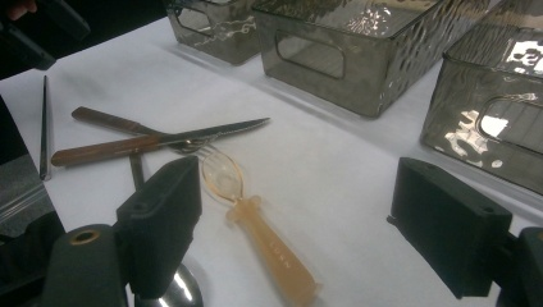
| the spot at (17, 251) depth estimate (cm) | 28.6 |
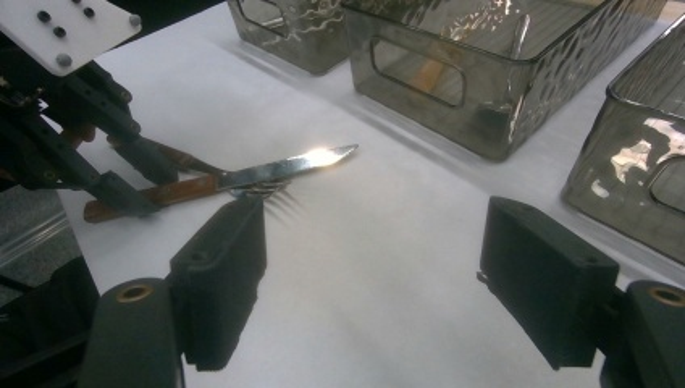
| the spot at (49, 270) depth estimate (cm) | 104.1 |
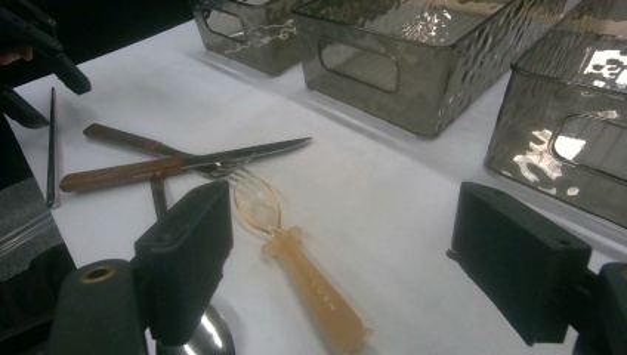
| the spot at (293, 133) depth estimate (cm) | 28.5 |
